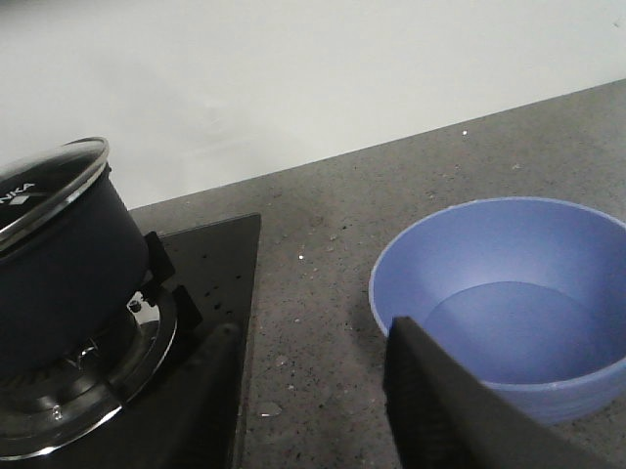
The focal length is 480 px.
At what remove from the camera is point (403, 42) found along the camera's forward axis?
559 mm

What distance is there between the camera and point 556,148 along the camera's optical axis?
0.500 m

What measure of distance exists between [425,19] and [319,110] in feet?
0.521

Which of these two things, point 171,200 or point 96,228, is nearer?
point 96,228

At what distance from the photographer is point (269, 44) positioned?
0.543 m

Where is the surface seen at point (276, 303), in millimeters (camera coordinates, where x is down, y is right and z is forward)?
(68, -35, 408)

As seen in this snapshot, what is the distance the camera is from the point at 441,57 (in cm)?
57.3

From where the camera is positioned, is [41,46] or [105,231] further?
[41,46]

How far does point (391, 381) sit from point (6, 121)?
61.3 centimetres

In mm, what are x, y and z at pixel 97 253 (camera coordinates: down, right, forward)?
(19, -146, 321)

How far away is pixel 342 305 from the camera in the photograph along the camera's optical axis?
0.385m

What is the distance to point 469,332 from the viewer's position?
315 mm

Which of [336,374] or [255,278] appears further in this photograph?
[255,278]

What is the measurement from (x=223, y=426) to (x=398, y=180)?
1.481ft

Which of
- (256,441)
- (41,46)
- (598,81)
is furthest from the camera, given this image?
(598,81)

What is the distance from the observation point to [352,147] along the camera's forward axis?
62.4 centimetres

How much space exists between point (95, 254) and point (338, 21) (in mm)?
373

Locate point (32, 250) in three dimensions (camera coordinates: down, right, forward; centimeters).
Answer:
(1.5, -16.7, 28.5)

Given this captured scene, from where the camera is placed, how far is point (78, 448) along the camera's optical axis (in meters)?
0.322

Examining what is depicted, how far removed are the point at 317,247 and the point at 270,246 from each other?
5.2 centimetres

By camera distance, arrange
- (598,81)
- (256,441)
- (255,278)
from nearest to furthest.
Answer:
(256,441), (255,278), (598,81)

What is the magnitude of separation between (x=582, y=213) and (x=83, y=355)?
0.331 meters

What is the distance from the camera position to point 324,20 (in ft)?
1.761
